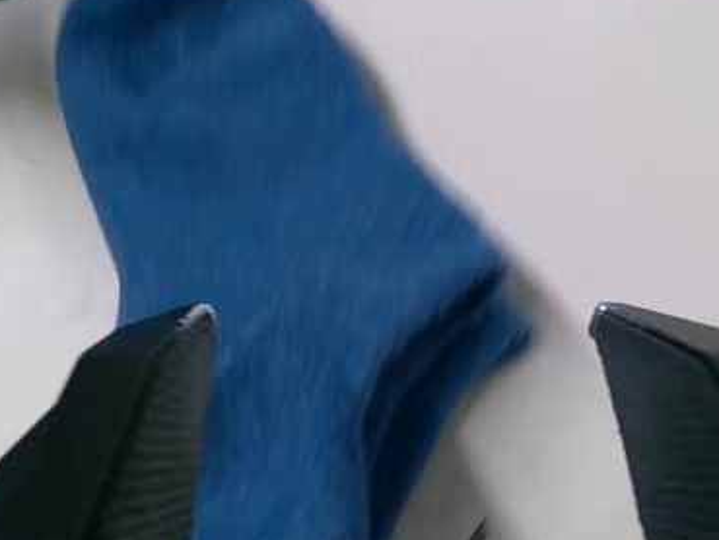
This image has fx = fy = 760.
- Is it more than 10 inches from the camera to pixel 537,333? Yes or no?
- no
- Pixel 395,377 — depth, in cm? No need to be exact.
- Roughly 14 centimeters.
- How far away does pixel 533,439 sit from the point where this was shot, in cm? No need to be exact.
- I'd estimate 14 centimeters.
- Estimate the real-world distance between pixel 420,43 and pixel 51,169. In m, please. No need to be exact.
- It's about 0.12 meters.
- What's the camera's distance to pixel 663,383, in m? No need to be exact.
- About 0.09 meters from the camera.
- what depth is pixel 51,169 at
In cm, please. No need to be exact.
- It's 23 centimeters away.
